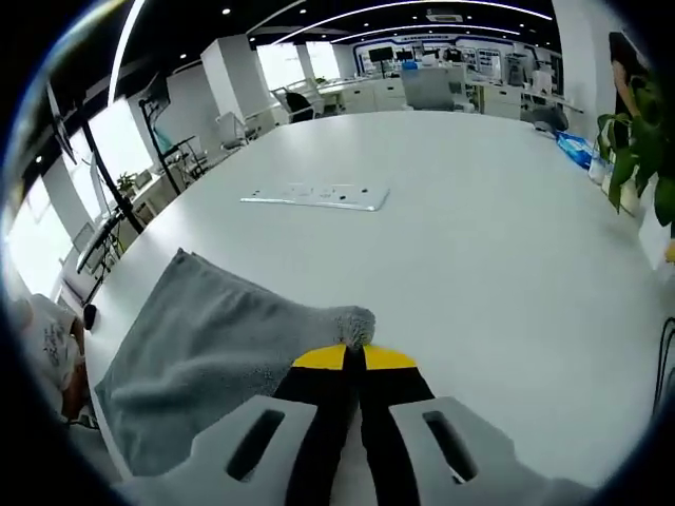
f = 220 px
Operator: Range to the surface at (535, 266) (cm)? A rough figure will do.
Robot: Approx. 17 cm.
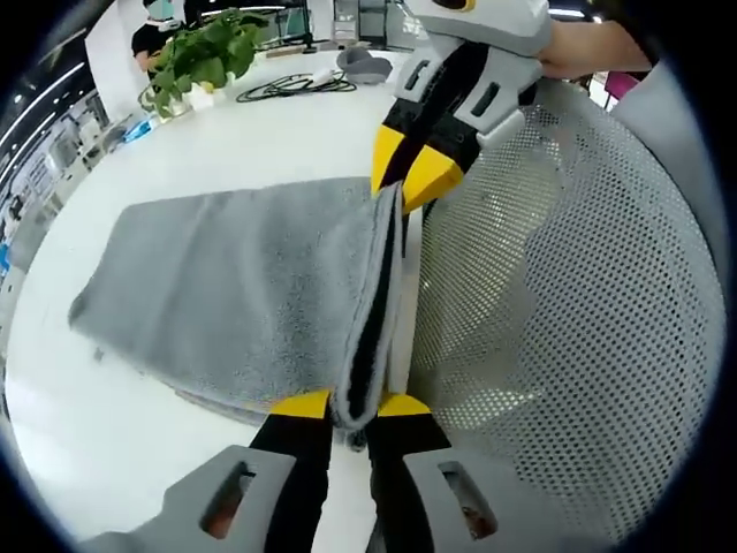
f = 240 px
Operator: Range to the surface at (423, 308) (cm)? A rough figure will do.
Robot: Approx. 17 cm.
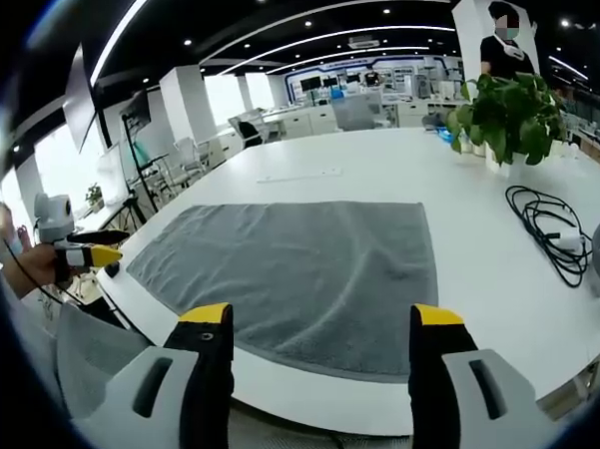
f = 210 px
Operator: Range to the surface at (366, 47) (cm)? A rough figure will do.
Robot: Approx. 454 cm.
